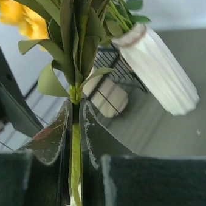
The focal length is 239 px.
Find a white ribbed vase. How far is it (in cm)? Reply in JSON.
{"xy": [156, 71], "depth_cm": 45.0}
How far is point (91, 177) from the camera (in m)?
0.043
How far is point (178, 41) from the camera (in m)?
0.695
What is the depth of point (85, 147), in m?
0.078
